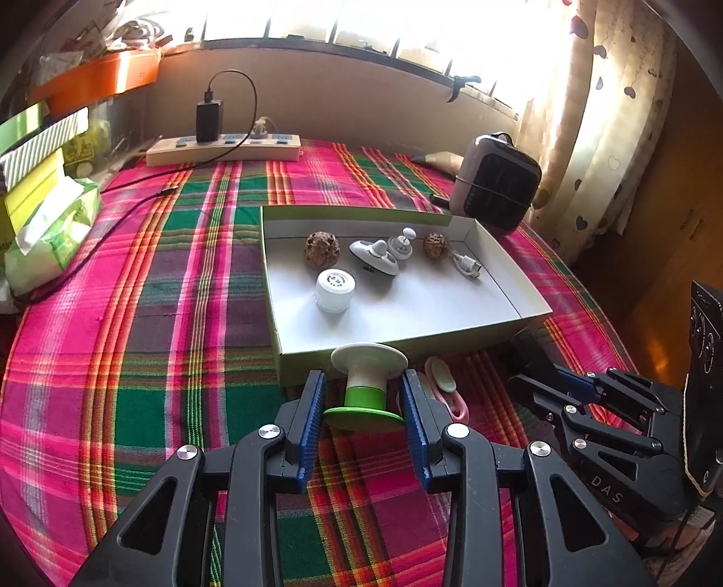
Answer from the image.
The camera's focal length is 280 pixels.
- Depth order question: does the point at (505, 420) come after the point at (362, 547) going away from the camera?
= yes
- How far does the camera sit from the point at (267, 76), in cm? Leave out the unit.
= 39.6
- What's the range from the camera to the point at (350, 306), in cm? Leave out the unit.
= 20.6
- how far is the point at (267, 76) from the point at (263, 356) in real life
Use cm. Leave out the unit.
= 56.6
